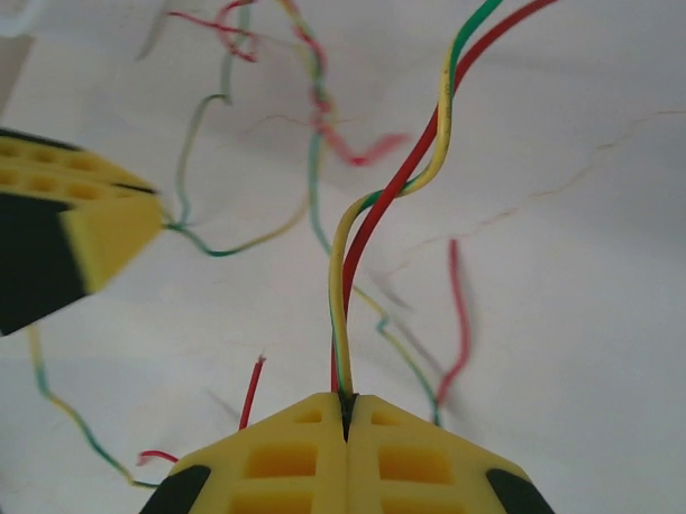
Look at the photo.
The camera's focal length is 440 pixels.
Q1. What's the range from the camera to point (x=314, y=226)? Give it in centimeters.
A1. Looks like 29 centimeters.

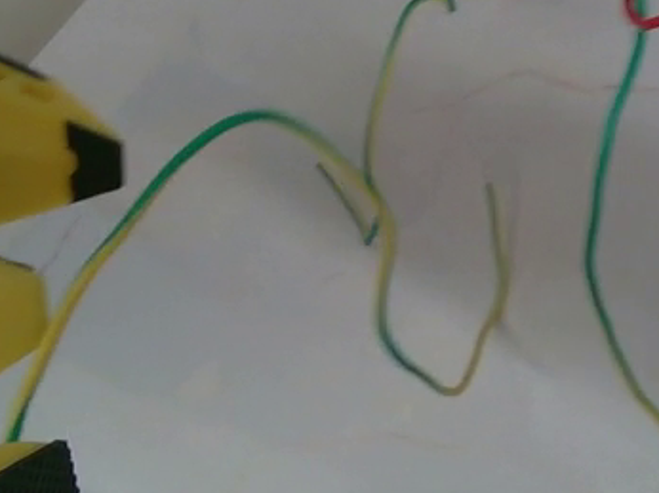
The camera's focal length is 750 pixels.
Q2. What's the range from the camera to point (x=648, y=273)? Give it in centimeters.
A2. Looks like 25 centimeters.

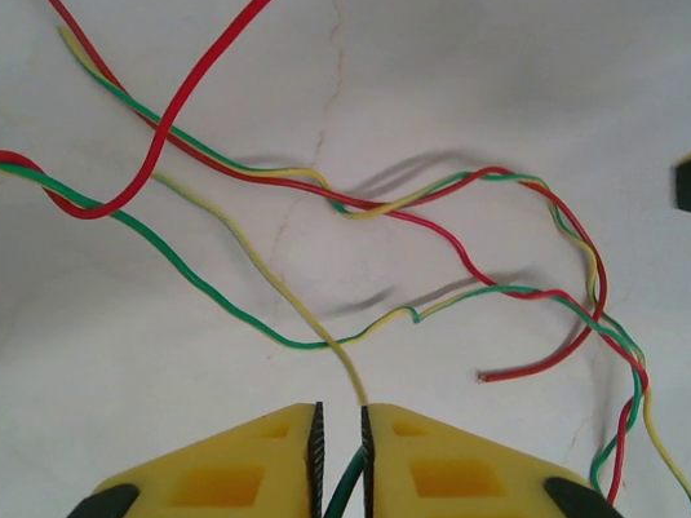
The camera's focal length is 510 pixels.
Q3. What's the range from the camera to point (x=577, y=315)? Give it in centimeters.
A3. Looks like 25 centimeters.

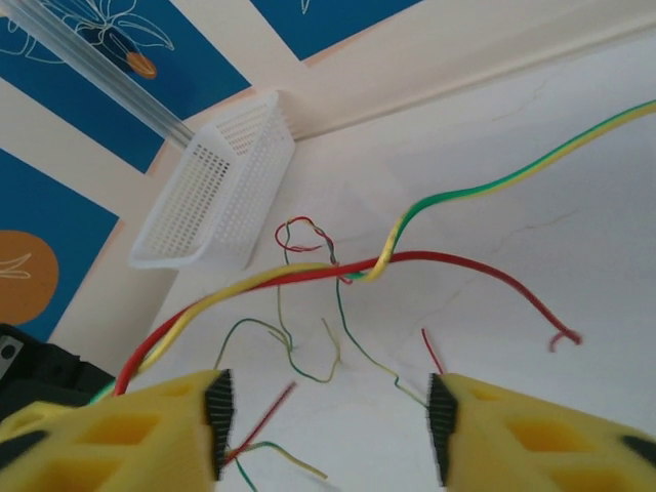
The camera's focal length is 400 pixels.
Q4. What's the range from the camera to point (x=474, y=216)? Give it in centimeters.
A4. Looks like 44 centimeters.

